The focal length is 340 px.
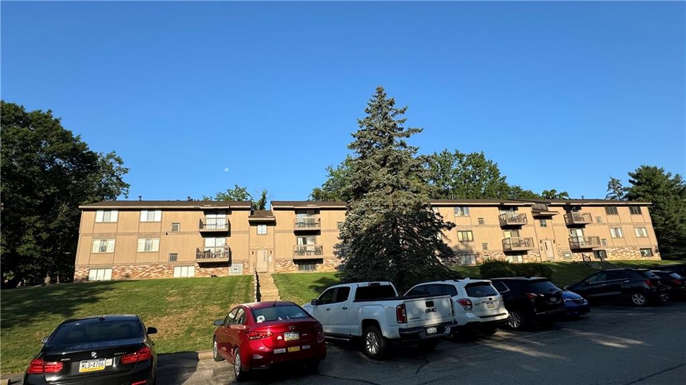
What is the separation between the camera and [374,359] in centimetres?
848

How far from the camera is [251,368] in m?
6.88

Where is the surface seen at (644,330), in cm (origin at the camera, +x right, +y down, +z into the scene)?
(901, 413, 1025)

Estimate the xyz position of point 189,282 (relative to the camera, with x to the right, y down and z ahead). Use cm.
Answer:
(-1170, 691, 2619)

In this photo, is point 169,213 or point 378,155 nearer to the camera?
point 378,155

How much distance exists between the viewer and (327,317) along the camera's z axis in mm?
10328

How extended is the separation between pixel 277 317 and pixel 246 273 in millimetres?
29435

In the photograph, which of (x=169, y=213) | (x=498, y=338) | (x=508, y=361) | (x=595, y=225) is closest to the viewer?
(x=508, y=361)

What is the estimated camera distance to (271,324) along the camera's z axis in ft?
23.4

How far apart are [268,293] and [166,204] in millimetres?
20206

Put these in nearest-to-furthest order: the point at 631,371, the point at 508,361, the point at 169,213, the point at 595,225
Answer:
the point at 631,371
the point at 508,361
the point at 169,213
the point at 595,225

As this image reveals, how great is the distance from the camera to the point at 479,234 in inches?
1617

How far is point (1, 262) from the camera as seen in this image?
35688mm

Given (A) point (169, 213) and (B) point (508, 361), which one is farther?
(A) point (169, 213)

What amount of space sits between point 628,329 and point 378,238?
11581 mm

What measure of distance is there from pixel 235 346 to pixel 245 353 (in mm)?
729

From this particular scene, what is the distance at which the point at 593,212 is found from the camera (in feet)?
151

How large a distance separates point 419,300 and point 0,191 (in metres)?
44.3

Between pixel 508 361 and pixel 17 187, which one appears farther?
pixel 17 187

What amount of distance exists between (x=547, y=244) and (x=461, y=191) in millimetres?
23104

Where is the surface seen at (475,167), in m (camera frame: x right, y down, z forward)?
(25.87, -4.82, 66.69)

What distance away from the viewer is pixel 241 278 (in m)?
28.7

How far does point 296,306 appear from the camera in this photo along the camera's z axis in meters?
8.33
